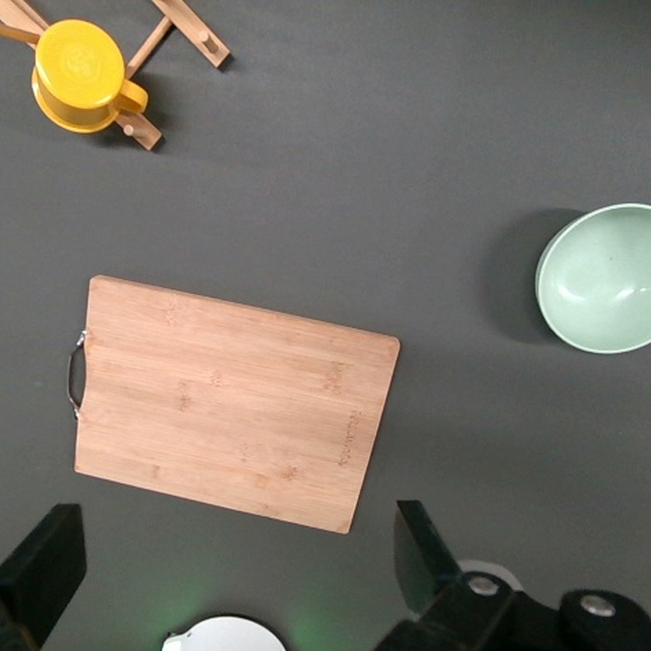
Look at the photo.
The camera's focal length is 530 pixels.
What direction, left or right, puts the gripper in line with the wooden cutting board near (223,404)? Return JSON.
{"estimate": "left"}
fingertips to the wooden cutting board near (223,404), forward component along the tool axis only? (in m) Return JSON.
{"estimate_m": 0.416}
